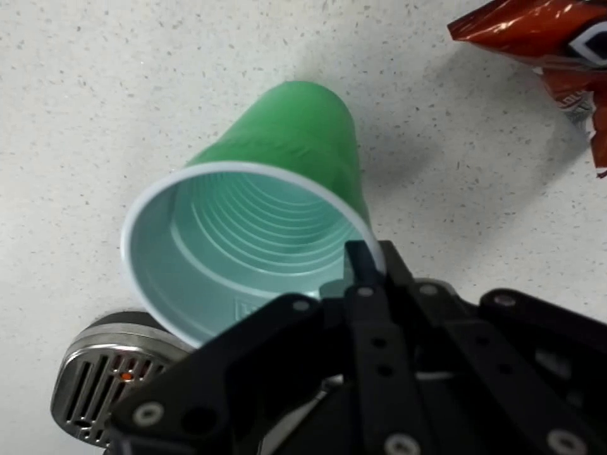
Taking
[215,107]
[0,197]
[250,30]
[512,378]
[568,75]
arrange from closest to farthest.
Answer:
[512,378] → [568,75] → [250,30] → [215,107] → [0,197]

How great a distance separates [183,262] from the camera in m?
0.192

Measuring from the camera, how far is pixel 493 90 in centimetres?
26.8

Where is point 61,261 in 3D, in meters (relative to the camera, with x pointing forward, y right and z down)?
(0.365, -0.195, 0.028)

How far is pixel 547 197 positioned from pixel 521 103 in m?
0.076

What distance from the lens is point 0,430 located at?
54.7cm

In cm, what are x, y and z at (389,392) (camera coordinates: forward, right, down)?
(8.1, 1.5, 2.9)

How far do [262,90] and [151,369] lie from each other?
0.816ft

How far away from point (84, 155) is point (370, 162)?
0.619 ft

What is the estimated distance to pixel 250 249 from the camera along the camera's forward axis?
0.710 feet

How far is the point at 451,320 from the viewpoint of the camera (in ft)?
0.367

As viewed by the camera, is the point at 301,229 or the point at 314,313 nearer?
the point at 314,313

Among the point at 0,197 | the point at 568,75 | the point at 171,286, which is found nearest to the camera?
the point at 171,286

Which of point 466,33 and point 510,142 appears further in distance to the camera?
point 510,142

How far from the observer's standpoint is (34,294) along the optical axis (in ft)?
1.281

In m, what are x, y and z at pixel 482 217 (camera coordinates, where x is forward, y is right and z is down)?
(0.326, 0.124, -0.007)

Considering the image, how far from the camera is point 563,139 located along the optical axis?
0.287 m

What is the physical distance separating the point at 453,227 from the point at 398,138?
8.5 centimetres

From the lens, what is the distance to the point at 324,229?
225mm

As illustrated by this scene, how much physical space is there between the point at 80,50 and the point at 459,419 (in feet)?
0.880

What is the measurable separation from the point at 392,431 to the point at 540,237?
0.307 metres

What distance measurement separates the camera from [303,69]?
0.262 meters

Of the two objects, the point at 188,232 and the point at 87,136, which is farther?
the point at 87,136
